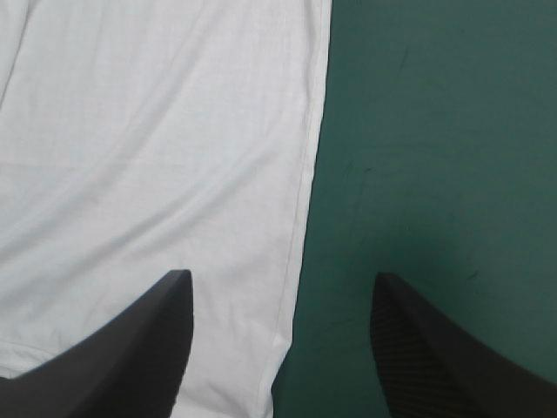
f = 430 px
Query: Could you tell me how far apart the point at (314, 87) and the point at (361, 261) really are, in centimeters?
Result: About 12.5cm apart.
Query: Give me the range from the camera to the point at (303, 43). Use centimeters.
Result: Maybe 31.4cm.
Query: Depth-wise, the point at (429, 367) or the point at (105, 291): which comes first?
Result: The point at (429, 367) is in front.
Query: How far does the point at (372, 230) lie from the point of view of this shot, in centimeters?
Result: Looks like 28.9cm.
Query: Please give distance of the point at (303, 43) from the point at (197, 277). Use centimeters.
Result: Roughly 18.8cm in a straight line.
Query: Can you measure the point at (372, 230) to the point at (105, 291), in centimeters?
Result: Best guess: 21.2cm.
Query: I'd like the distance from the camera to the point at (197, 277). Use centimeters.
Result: Close to 32.1cm.
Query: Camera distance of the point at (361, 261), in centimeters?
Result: Roughly 28.9cm from the viewpoint.
